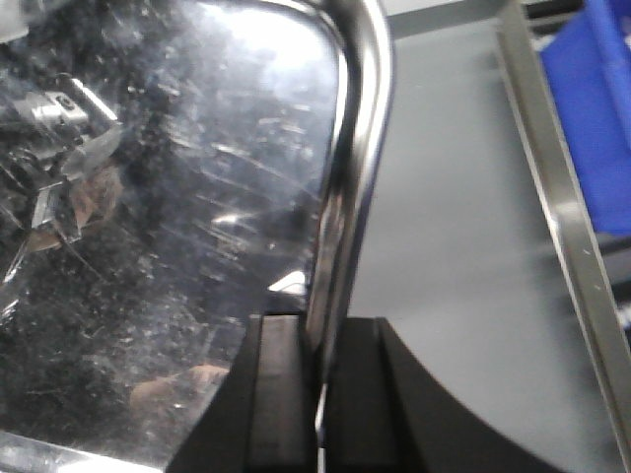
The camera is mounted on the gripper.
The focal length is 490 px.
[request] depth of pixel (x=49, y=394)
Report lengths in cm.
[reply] 17.9 centimeters, roughly.
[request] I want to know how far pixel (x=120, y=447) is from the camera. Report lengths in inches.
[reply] Somewhere near 7.0 inches.
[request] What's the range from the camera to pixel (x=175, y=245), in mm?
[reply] 167 millimeters or so.
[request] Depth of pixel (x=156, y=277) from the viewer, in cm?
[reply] It's 16.9 centimeters away.
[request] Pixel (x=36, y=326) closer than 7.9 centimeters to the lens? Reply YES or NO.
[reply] NO.
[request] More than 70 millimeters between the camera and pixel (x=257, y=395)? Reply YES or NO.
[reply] YES.
